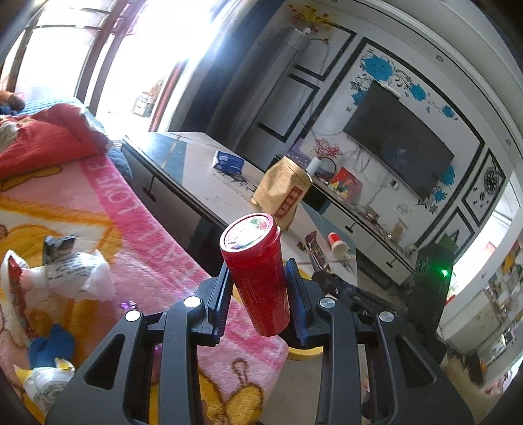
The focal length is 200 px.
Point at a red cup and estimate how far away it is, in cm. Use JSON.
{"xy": [249, 244], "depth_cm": 9.3}
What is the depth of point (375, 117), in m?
1.714
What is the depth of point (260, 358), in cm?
22.5
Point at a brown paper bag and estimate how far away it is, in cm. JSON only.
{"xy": [286, 182], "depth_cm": 74.0}
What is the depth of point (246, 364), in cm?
20.8
